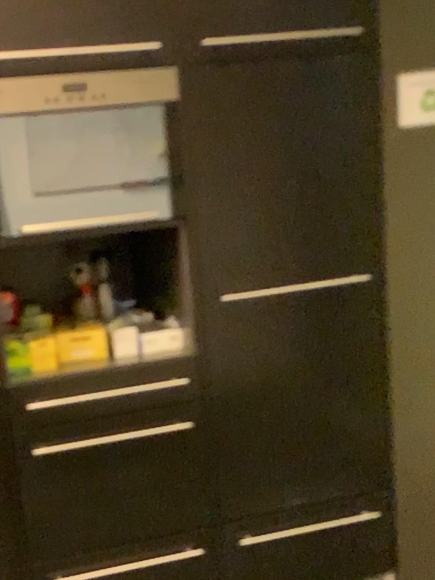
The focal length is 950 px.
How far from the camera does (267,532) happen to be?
2740mm

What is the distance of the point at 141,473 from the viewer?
2.58m

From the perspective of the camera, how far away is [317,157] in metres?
2.64

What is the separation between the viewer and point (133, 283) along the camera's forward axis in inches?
113

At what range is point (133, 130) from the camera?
2.47 m

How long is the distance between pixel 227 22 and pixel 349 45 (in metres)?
0.35

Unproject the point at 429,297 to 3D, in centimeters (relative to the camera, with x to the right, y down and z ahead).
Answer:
(62, 2, 283)

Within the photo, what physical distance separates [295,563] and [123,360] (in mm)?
821

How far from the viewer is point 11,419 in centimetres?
242

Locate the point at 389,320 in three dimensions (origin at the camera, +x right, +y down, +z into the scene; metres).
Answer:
(0.49, 0.09, 2.79)

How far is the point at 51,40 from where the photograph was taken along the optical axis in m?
2.36

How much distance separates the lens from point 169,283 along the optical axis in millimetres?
2802

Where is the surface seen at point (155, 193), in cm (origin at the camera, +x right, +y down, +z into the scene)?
(-16, -25, 252)

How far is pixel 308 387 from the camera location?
107 inches

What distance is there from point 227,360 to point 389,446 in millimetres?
597
